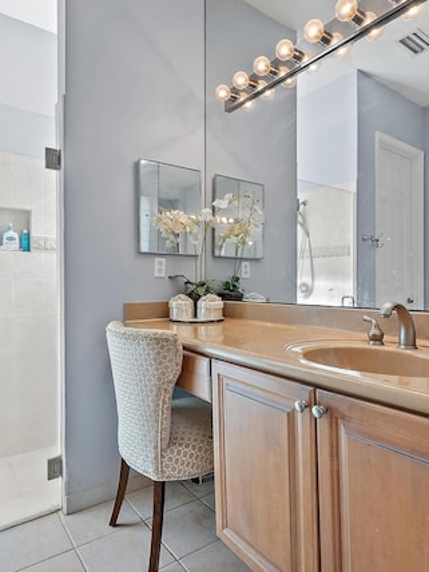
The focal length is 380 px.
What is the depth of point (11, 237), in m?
2.41
